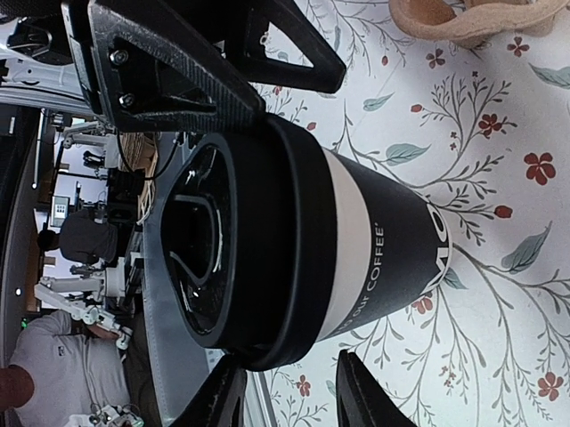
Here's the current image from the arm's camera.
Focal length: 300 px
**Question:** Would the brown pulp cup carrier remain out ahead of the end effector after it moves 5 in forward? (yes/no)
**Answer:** No.

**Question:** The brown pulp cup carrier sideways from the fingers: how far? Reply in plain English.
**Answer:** The lateral shift required before the jaws line up with the brown pulp cup carrier is 2.6 in right.

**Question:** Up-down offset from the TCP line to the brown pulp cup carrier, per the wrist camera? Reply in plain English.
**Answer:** Aligning the fingers with the brown pulp cup carrier, as seen in the wrist camera, takes a vertical move of 4.7 in up.

